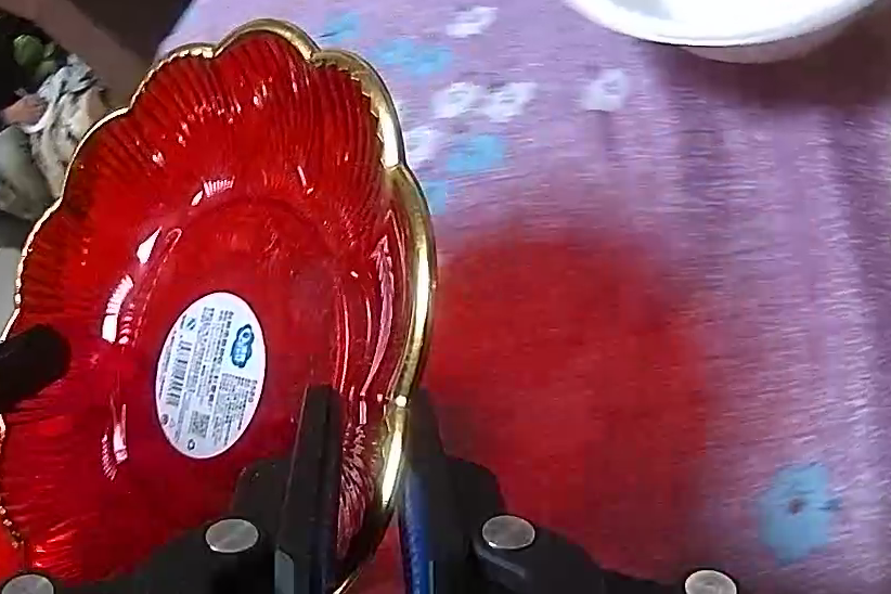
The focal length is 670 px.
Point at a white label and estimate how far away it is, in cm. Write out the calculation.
Pixel: (223, 310)
Edges: (195, 457), (225, 291)
Apparent span = √((225 − 195)² + (457 − 291)²) = 169 px
Physical span ≈ 4.5 cm
Depth = focal length × physical span ÷ apparent span = 670 × 4.5 ÷ 169 = 17.8 cm
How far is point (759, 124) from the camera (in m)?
0.172
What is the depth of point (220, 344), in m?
0.169
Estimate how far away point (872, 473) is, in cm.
11.3
